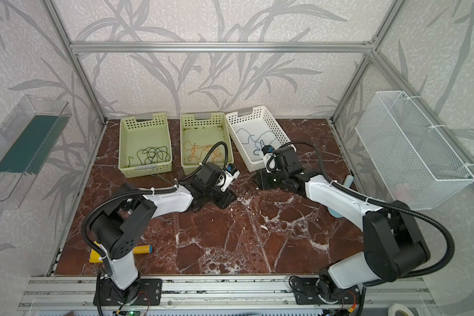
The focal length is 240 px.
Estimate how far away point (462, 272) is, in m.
0.655
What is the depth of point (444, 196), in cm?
66.1
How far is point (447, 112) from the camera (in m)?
0.701
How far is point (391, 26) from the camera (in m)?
0.890
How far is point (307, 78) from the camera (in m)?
1.117
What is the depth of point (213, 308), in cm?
72.9
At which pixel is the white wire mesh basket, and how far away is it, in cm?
(422, 170), 62.7 cm
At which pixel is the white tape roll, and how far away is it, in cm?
(394, 307), 71.8 cm
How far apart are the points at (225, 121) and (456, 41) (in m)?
0.773
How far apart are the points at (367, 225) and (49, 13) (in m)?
1.109
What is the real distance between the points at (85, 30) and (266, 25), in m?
0.687
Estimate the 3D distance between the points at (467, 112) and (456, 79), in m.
0.099
